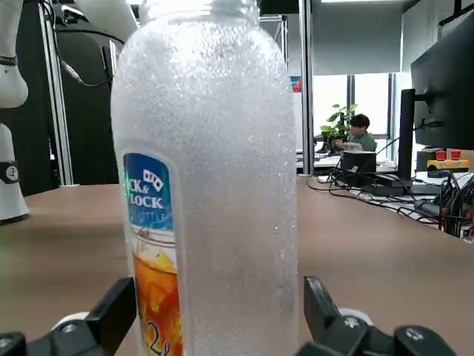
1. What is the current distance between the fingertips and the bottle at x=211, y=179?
6.9 cm
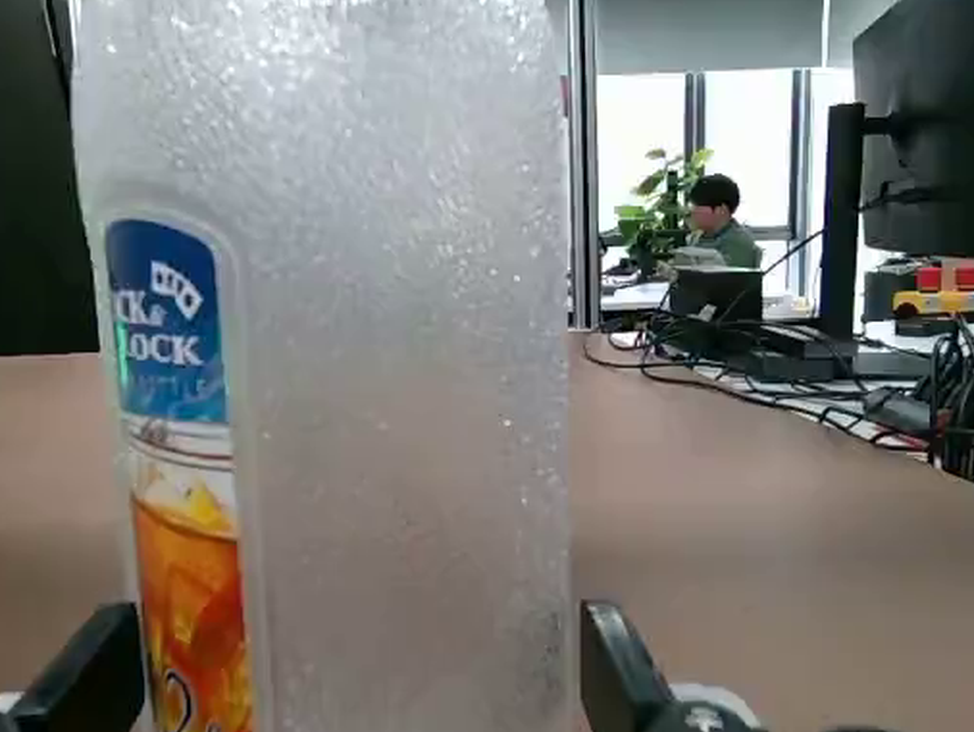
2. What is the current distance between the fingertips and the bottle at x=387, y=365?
6.6 cm
